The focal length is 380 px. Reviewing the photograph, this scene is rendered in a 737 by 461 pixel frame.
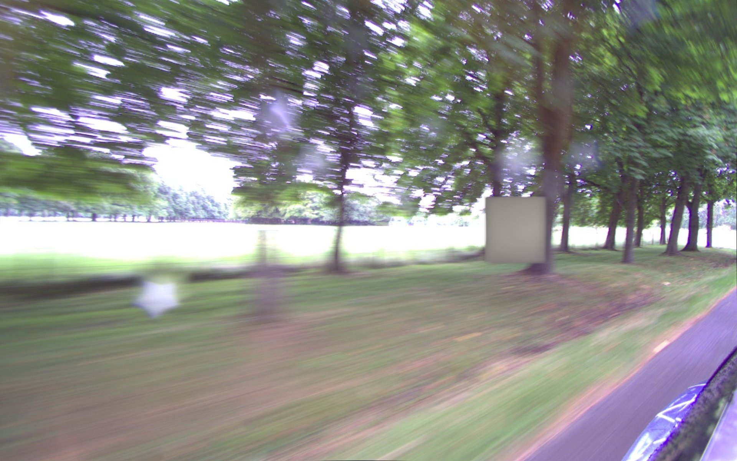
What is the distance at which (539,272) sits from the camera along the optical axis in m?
12.0

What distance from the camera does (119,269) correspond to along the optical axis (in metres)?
9.78

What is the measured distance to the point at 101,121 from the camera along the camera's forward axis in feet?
32.6

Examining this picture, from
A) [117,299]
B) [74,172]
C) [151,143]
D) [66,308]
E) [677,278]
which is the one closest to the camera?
[66,308]

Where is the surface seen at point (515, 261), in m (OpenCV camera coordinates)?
(6.86, 1.55, 17.20)

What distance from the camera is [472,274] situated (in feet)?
41.3

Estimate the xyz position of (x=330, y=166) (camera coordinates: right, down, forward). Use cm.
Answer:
(-115, -203, 1335)

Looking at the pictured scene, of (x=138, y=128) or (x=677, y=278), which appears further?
(x=677, y=278)

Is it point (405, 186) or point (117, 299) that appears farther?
point (405, 186)

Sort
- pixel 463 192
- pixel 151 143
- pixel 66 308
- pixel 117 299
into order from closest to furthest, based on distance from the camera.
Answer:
pixel 66 308 < pixel 117 299 < pixel 151 143 < pixel 463 192

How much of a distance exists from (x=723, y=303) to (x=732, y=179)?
36.7m

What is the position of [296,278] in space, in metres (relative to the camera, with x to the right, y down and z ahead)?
(-1.92, 1.45, 11.01)

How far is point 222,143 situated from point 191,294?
6211mm

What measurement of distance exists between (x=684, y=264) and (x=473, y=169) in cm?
1134

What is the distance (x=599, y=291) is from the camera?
10774 millimetres

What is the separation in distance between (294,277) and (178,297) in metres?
3.42

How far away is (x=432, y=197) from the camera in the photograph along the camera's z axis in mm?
19259

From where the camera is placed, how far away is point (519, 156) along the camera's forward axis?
25.4 metres

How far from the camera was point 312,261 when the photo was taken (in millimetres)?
12930

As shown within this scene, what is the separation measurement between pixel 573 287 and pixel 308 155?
11.3 meters

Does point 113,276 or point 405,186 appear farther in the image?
point 405,186

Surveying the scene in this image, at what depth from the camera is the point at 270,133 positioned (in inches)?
243

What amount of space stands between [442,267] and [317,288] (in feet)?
21.2
